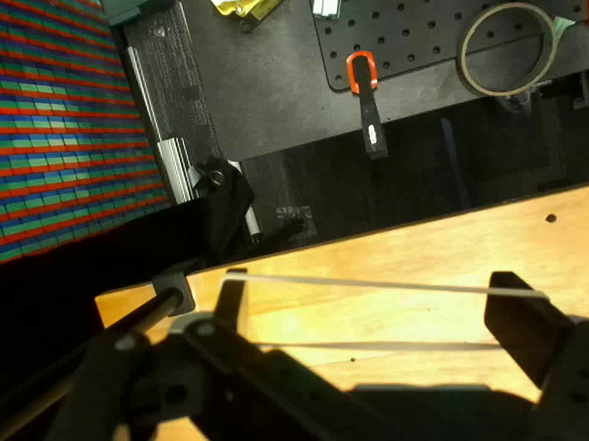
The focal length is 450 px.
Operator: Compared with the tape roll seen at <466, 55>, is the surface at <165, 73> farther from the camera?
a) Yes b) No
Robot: a) Yes
